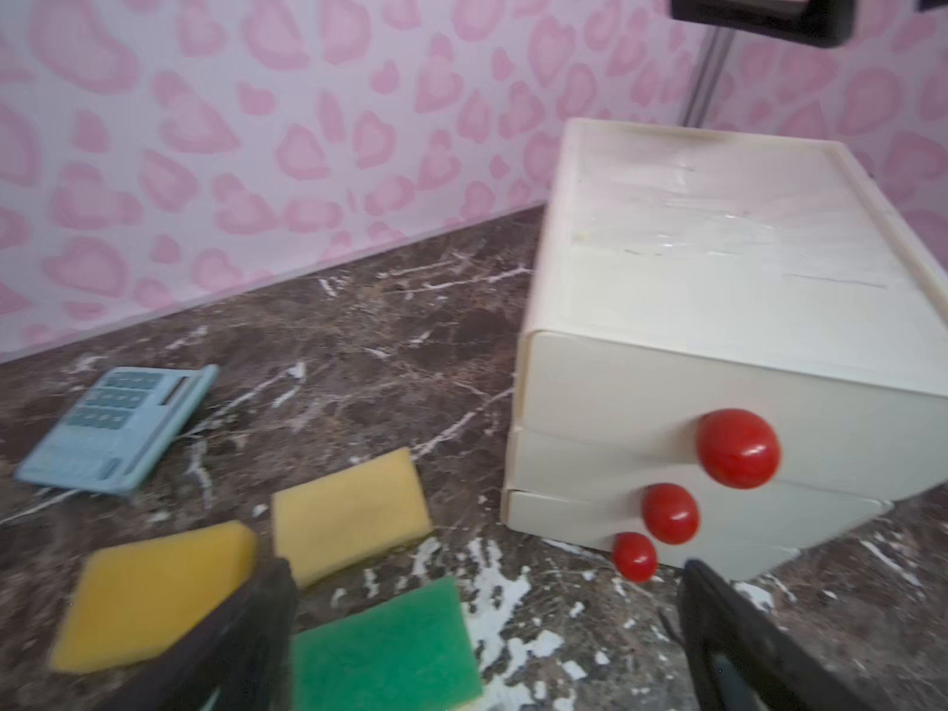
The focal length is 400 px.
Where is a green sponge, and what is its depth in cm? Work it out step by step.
Pixel: (391, 657)
Edge pixels: (292, 682), (468, 638)
Apparent span = √((468 - 292)² + (682 - 638)²) = 181 px
Physical span ≈ 11.2 cm
Depth = focal length × physical span / apparent span = 400 × 11.2 / 181 = 24.8 cm
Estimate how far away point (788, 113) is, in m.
0.591
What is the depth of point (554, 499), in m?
0.267
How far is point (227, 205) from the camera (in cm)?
48.2
